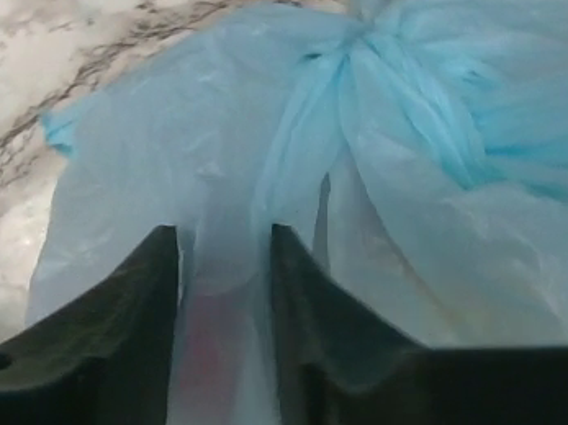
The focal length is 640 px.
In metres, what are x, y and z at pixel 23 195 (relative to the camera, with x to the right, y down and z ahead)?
(-0.128, -0.008, 0.310)

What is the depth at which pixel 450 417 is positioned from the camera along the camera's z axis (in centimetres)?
3.3

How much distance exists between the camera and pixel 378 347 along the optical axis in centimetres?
8.3

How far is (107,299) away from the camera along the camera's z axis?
0.101 m

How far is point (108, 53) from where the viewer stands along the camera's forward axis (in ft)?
0.991

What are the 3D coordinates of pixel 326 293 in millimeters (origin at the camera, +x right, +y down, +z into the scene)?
(7, 13, 104)

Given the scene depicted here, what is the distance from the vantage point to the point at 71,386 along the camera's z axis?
6.5 centimetres

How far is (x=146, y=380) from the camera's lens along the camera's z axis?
0.340 ft

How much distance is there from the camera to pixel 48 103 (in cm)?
30.6

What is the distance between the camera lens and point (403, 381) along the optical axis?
3.8 centimetres

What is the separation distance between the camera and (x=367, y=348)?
0.082 metres
